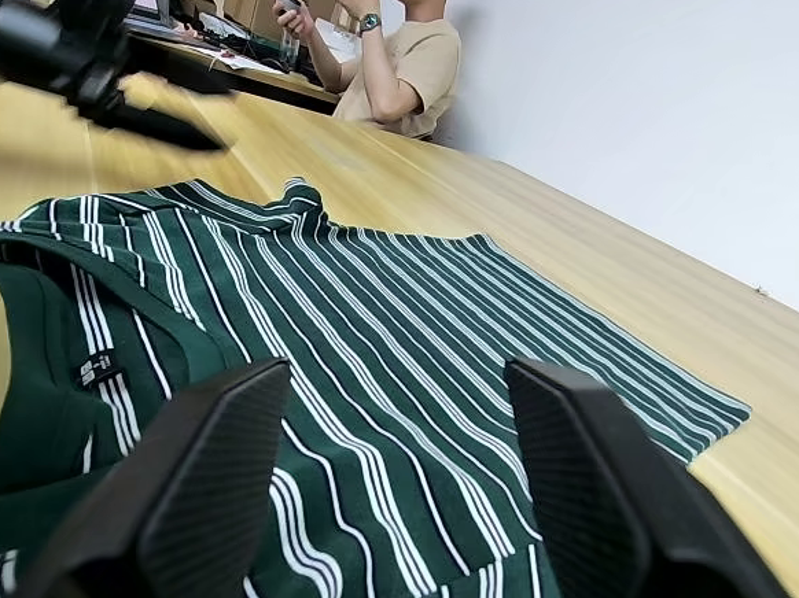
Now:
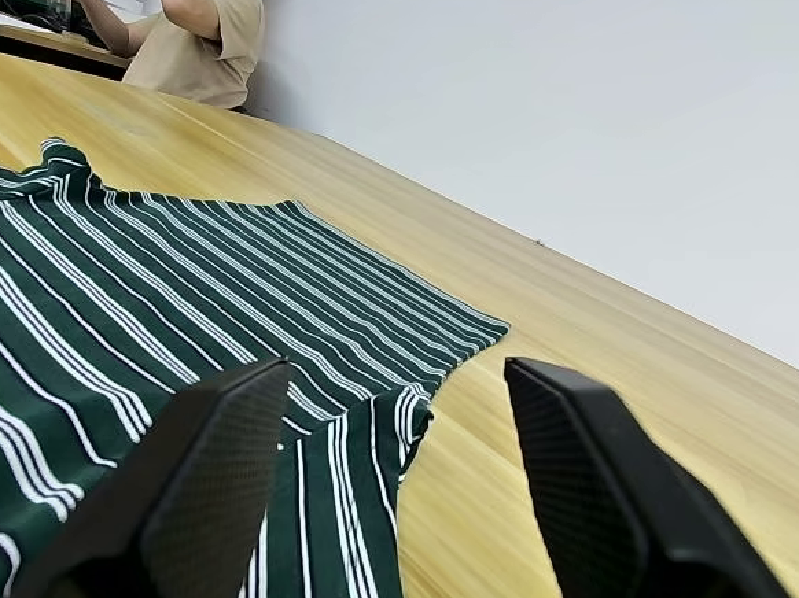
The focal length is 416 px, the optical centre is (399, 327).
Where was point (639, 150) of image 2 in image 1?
out of view
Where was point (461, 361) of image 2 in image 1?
[696, 455]
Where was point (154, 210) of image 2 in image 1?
[366, 246]
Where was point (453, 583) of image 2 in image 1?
out of view
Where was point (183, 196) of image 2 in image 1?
[388, 231]
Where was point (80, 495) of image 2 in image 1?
[331, 571]
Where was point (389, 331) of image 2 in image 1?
hidden
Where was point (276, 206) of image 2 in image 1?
[467, 240]
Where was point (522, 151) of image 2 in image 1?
[750, 181]
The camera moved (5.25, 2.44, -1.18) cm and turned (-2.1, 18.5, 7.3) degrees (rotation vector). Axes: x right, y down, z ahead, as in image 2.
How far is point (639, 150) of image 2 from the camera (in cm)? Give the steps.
Match in image 1: out of view, so can't triangulate
Depth by eye ≈ 70.9 cm
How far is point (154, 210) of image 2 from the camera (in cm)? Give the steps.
Match in image 1: (366, 246)
Lens distortion: small
Without the rotation = (366, 246) rotated by (2.1, -18.5, -7.3) degrees = (209, 237)
Disparity in x = 209 − 154 = 55 px
Pixels from centre = 209 − 399 = -190 px
Depth = (focal length × move right − pixels from centre × move ahead) / disparity = (416 × 5.25 − (-190) × (-1.18)) / 55 = (2184 − 224.2) / 55 = 1959.8 / 55 = 35.6 cm
